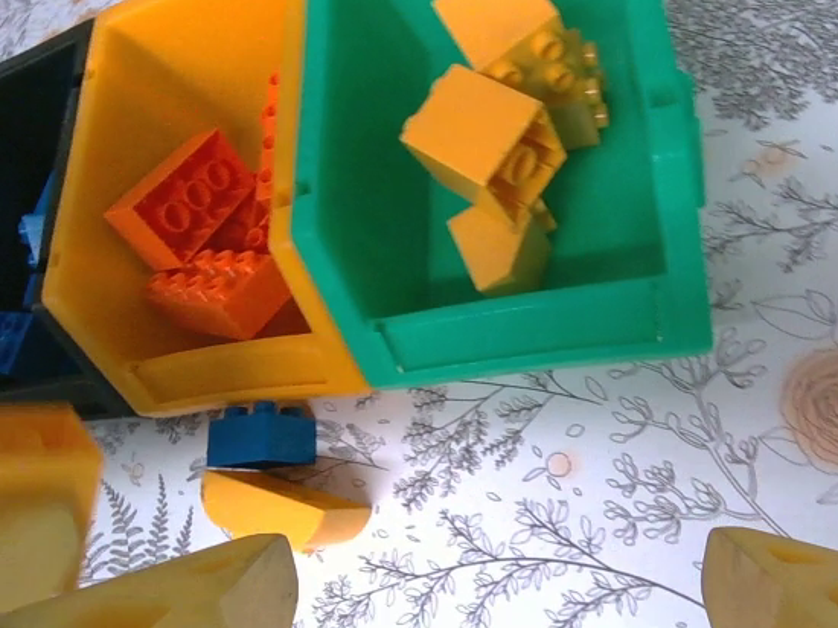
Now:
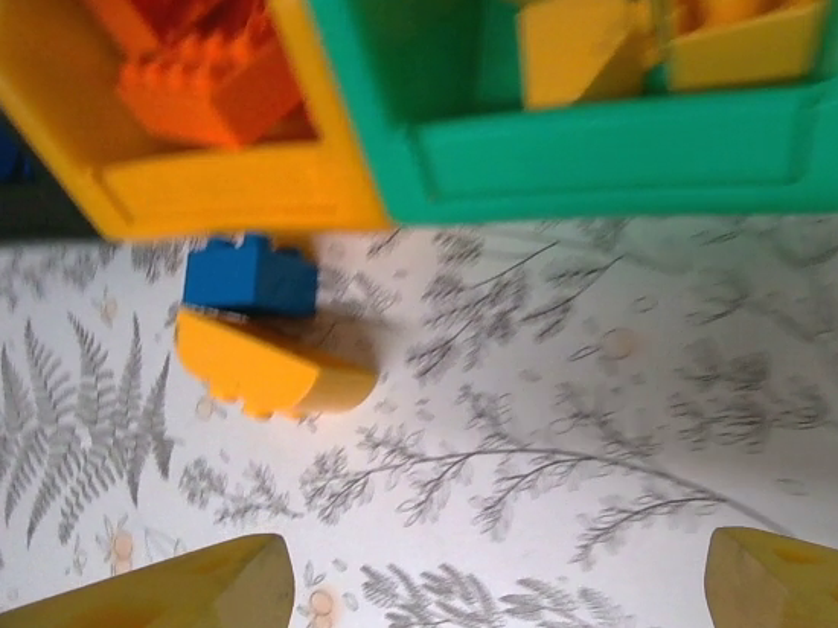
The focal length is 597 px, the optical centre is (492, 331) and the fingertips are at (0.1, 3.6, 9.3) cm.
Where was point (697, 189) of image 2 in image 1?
[592, 349]
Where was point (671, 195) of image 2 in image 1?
[574, 355]
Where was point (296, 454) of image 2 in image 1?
[308, 584]
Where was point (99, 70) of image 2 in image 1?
[133, 285]
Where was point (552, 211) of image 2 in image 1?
[492, 370]
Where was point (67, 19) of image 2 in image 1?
[110, 252]
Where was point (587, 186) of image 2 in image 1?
[513, 353]
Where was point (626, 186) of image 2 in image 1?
[542, 351]
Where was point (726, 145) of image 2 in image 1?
[606, 318]
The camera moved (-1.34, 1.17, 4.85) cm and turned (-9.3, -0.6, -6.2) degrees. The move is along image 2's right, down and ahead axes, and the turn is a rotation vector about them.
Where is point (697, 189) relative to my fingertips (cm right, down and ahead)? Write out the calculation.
In image 1: (592, 349)
Lens distortion: small
With the camera's turn undone = (592, 349) rotated by (9.3, 0.6, 6.2) degrees = (602, 263)
Shift in x = 602 − 697 = -95 px
Pixels from centre = 602 − 492 = 110 px
Depth = (focal length × move right − pixels from centre × move ahead) / shift = (597 × (-1.34) − 110 × 4.85) / (-95) = (-799.98 − 533.5) / (-95) = -1333.48 / (-95) = 14.0 cm
Right of the camera = (x − centre x) × depth / focal length = (697 − 492) × 14.0 / 597 = 4.8 cm
Down from the camera = (y − centre y) × depth / focal length = (189 − 331) × 14.0 / 597 = -3.3 cm
From the fingertips = (right, down, depth) − fingertips = (4.8, -3.3, 14.0) − (0.1, 3.6, 9.3) = (4.7, -6.9, 4.7) cm
Between the fingers? no
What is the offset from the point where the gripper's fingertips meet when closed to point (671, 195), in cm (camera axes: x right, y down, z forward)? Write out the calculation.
In image 1: (574, 355)
Lens distortion: small
With the camera's turn undone = (574, 355) rotated by (9.3, 0.6, 6.2) degrees = (583, 267)
Shift in x = 583 − 671 = -88 px
Pixels from centre = 583 − 492 = 91 px
Depth = (focal length × move right − pixels from centre × move ahead) / shift = (597 × (-1.34) − 91 × 4.85) / (-88) = (-799.98 − 441.35) / (-88) = -1241.33 / (-88) = 14.1 cm
Right of the camera = (x − centre x) × depth / focal length = (671 − 492) × 14.1 / 597 = 4.2 cm
Down from the camera = (y − centre y) × depth / focal length = (195 − 331) × 14.1 / 597 = -3.2 cm
From the fingertips = (right, down, depth) − fingertips = (4.2, -3.2, 14.1) − (0.1, 3.6, 9.3) = (4.1, -6.8, 4.8) cm
Between the fingers? no
